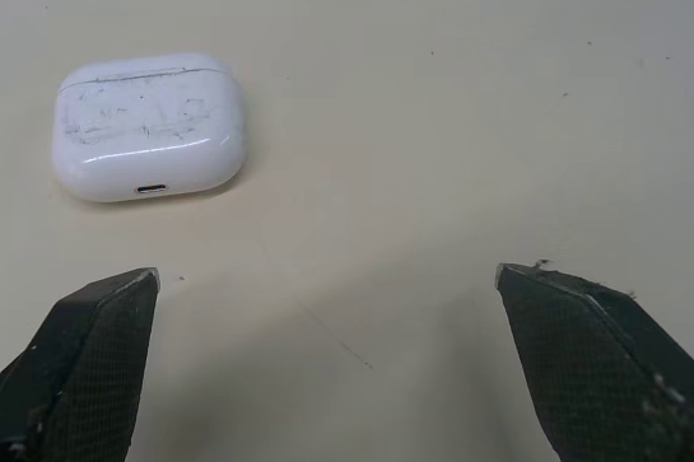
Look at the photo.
Please work out how wide the small white earbud case is. Measure in centimetres. Number only.
=> 4.8
How far does the small white earbud case lie from the point of view of this shot (centimetres)? Number only.
=> 12.6
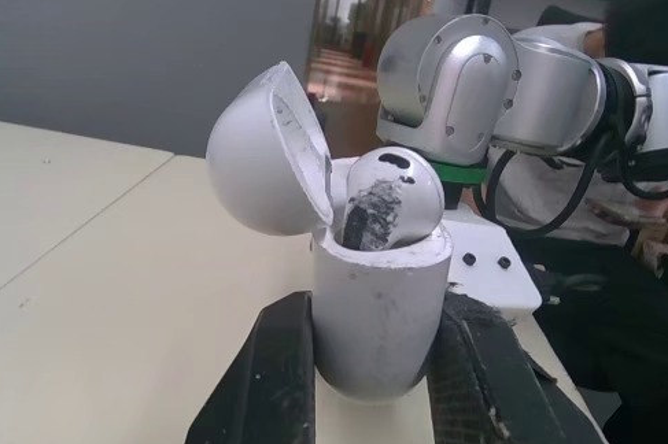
Please work out how wide the lid is. Measure in centimetres. Number only.
=> 1.9
How far does the lid lie from the point of view of this shot (centimetres)? Number only.
=> 7.3
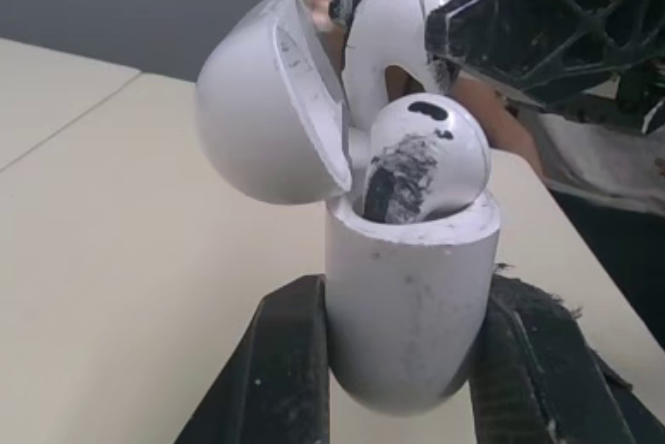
Please work out how wide the earbud at pixel [428, 147] is. Measure in centimetres. Number only.
=> 1.4
How far does the lid at pixel [270, 100] lie from the point of view of this shot (centimetres)? Number only.
=> 7.4
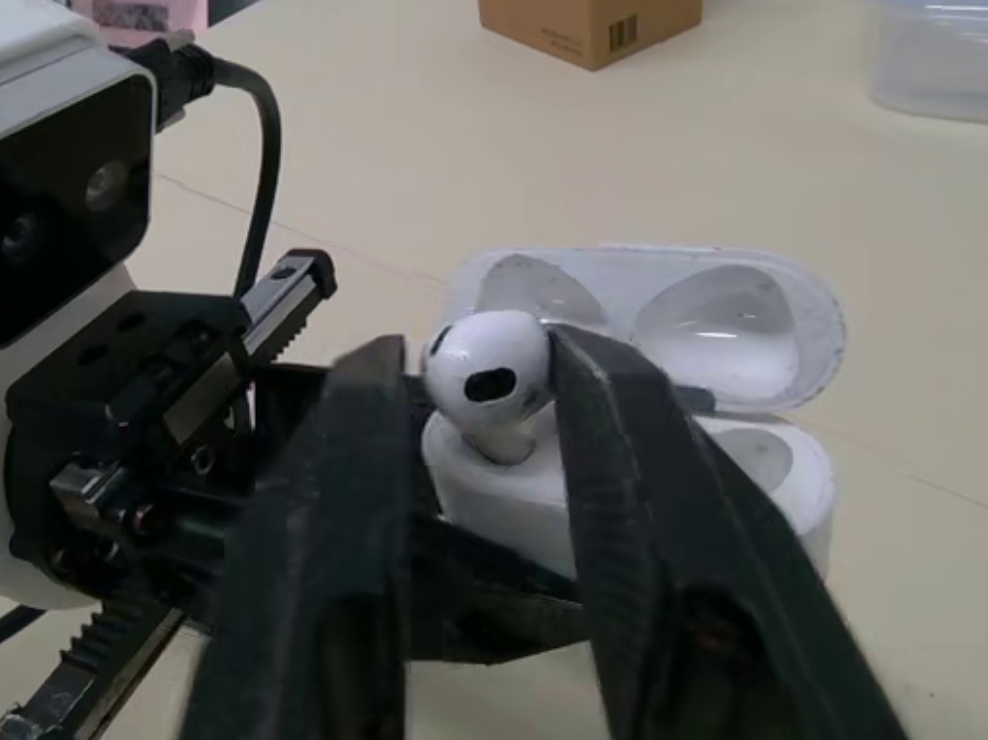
How far does the earbud lie from the point of view of this shot (centimetres)? Number only.
=> 9.2
